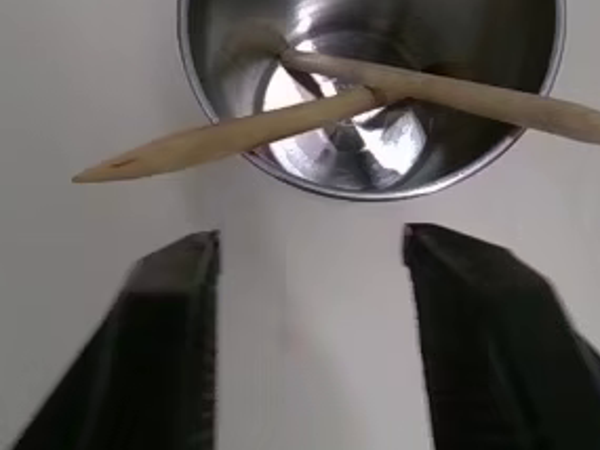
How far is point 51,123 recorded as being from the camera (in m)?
0.228

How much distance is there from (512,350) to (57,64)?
190mm

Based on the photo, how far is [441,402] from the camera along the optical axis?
0.086 metres

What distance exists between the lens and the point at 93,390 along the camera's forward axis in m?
0.068

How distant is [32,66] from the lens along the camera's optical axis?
0.752ft

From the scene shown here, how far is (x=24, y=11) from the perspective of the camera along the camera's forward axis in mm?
230

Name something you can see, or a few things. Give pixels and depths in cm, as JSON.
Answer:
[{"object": "wooden skewer", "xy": [213, 133], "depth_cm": 17.7}, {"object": "cup", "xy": [371, 17], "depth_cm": 20.7}]

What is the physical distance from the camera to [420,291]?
3.75 inches

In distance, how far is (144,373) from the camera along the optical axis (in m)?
0.069

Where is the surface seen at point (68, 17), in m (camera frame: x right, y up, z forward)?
(-0.065, 0.059, 0.230)

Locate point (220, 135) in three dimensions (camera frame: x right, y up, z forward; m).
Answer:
(-0.017, 0.019, 0.176)

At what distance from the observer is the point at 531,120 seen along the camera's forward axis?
0.530 feet
